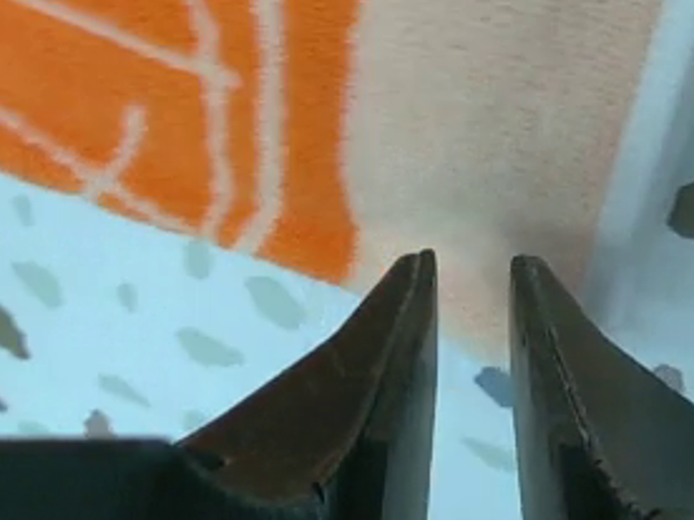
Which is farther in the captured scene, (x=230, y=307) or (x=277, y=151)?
(x=230, y=307)

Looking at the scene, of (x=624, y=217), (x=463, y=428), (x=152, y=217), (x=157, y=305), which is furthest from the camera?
(x=157, y=305)

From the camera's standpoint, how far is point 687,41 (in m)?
0.141

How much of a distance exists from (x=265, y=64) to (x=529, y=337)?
0.257ft

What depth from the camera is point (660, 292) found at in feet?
0.597

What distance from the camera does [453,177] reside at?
0.547 ft

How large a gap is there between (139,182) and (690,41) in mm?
105

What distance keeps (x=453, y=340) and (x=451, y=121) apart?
2.31 inches

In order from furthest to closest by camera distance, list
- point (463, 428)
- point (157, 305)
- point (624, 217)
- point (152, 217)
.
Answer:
point (157, 305) → point (463, 428) → point (152, 217) → point (624, 217)

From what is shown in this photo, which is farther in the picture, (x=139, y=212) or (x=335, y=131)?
(x=139, y=212)

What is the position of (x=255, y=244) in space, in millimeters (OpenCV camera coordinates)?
(-17, -3, 191)

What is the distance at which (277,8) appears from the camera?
0.158 metres

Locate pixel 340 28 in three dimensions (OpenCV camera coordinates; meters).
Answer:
(-0.001, -0.037, 0.156)

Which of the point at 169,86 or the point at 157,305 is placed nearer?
the point at 169,86

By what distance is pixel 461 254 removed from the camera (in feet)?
0.582

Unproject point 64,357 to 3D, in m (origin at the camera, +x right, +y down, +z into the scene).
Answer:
(-0.071, 0.024, 0.268)

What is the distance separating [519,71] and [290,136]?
44mm

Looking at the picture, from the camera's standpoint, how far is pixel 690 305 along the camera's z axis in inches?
7.11

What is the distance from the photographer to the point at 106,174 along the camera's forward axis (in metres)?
0.194

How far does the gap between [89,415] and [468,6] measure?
174 mm

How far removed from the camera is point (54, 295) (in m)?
0.256

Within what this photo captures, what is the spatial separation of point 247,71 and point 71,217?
8.7 cm

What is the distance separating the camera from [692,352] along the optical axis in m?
0.186
